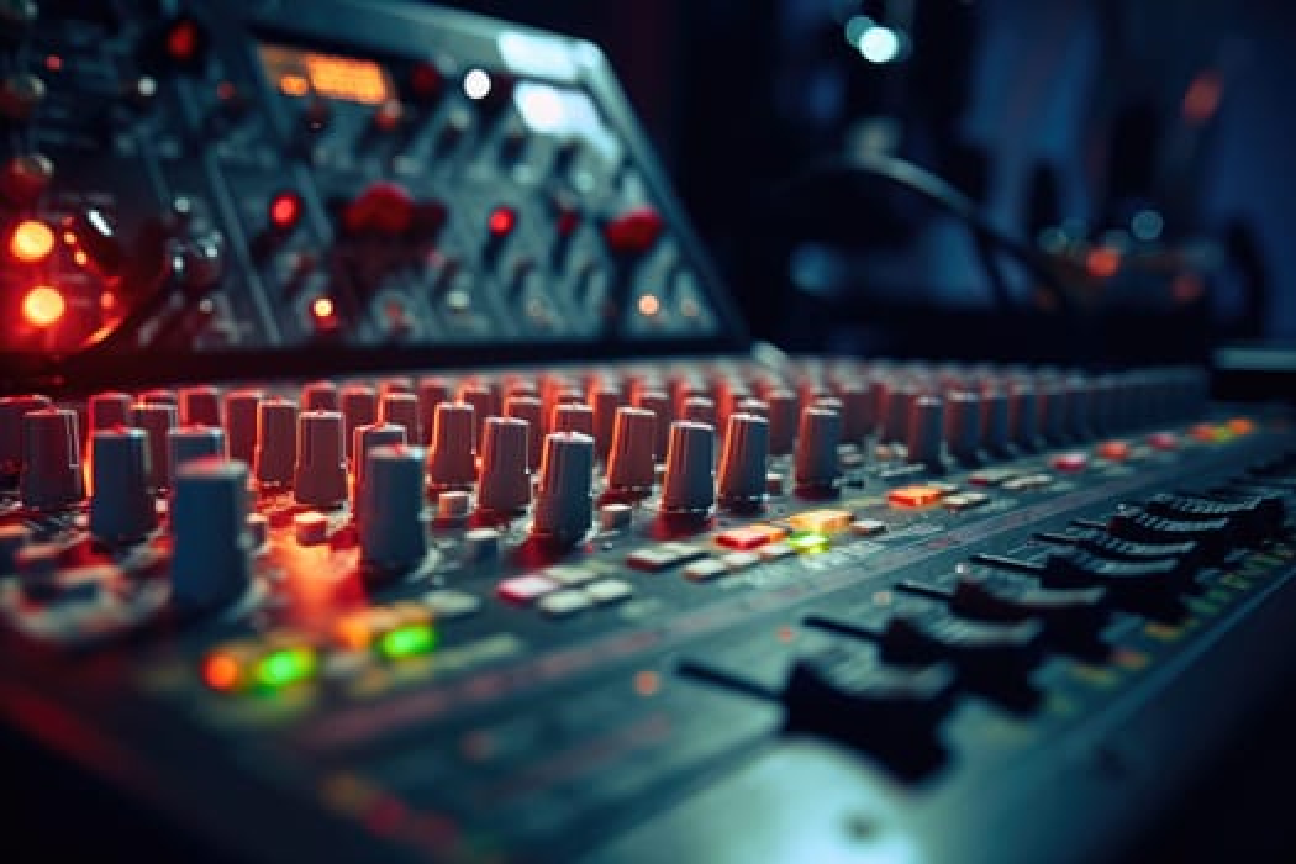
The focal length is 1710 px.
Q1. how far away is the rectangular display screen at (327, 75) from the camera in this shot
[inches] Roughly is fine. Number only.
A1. 20

